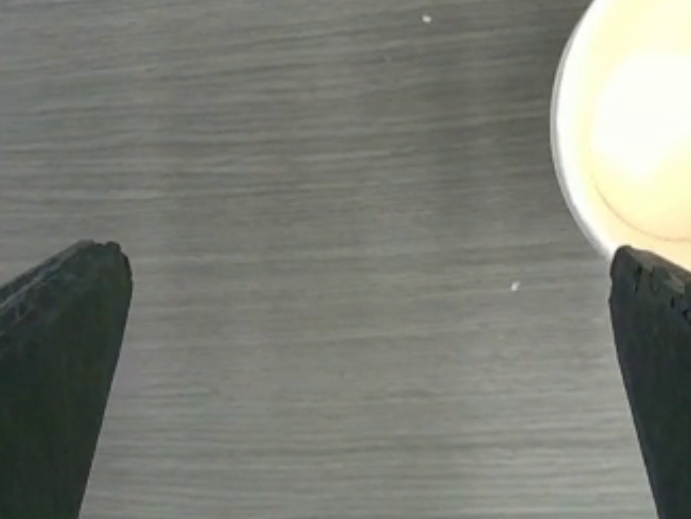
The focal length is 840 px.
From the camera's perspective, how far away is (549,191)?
0.966 ft

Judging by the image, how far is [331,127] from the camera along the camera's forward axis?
310 mm

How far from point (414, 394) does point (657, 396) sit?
7.29 inches

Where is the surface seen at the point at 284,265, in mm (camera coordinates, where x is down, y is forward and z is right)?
(2, 317, -22)

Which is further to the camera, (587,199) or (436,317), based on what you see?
(436,317)

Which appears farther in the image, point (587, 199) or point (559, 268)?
point (559, 268)

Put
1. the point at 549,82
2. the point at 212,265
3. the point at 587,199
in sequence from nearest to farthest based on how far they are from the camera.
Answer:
the point at 587,199
the point at 549,82
the point at 212,265

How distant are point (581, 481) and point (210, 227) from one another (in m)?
0.16

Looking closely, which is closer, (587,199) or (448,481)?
(587,199)

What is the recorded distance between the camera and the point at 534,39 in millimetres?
292

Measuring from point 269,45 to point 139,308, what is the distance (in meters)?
0.11

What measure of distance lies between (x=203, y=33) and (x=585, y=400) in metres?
0.20

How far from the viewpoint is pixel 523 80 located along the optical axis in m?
0.29

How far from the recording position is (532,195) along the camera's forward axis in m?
0.30

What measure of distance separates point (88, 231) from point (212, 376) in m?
0.07

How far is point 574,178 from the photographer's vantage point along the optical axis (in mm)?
168

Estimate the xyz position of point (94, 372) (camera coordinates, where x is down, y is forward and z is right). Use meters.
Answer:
(0.018, 0.139, -0.040)

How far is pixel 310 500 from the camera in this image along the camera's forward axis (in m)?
0.32

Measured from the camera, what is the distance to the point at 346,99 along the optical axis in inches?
12.13

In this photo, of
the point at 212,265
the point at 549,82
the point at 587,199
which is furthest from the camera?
the point at 212,265

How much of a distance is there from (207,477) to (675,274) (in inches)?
9.42

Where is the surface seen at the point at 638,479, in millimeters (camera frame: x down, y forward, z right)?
(76, 294, 102)

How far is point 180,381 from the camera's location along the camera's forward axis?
329mm
